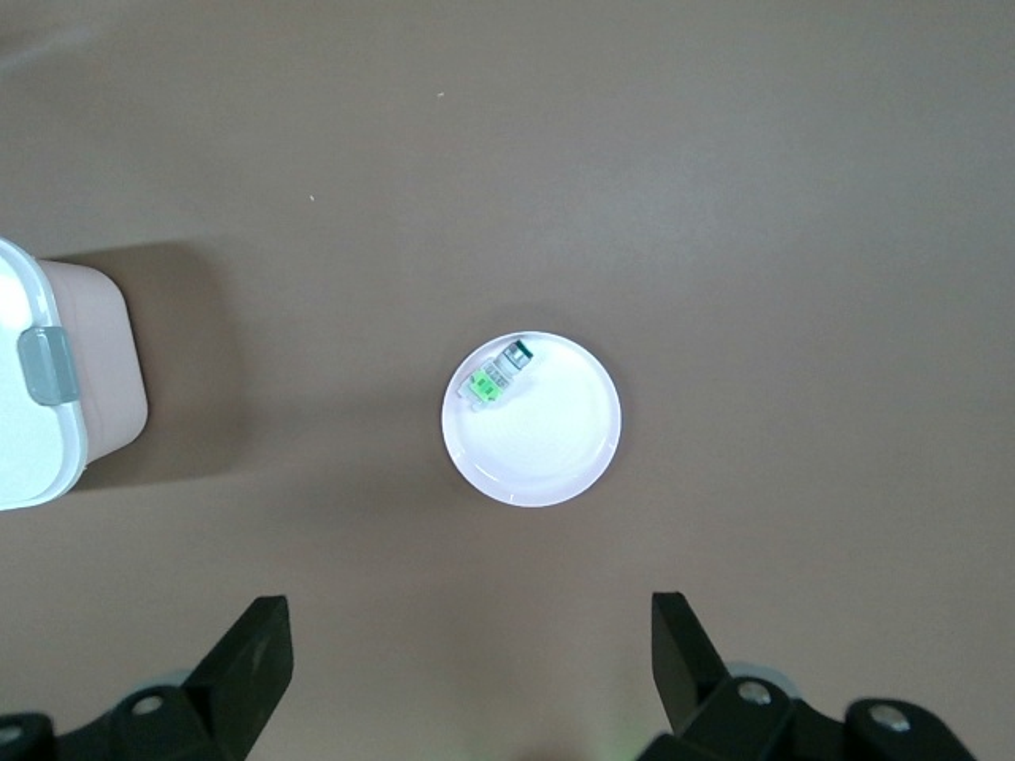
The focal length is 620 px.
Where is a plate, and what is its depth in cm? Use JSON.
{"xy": [541, 444], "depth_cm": 65.1}
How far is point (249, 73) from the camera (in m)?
0.616
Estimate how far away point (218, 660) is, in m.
0.120
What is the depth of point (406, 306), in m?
0.642
